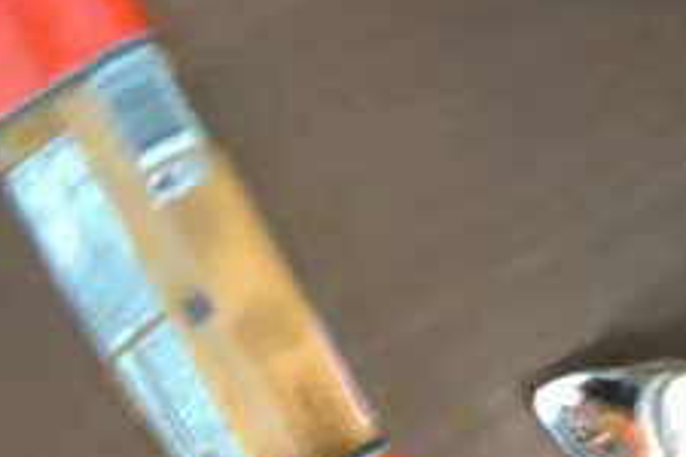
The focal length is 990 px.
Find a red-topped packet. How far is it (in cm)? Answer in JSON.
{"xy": [108, 162], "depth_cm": 37.4}
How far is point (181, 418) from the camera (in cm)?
36.7
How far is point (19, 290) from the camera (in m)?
0.410
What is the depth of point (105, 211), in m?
0.373
